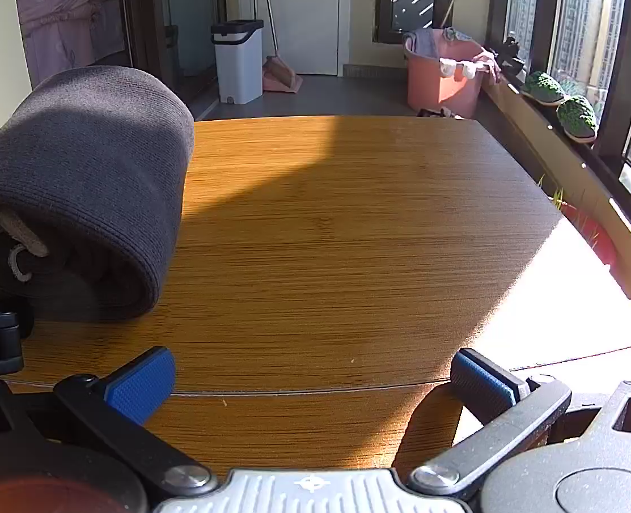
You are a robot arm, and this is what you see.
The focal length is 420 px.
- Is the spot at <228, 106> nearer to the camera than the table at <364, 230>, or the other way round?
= table at <364, 230>
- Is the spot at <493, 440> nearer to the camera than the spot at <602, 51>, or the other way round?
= spot at <493, 440>
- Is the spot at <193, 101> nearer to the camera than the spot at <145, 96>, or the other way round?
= spot at <145, 96>
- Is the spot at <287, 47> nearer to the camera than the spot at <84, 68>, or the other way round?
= spot at <84, 68>
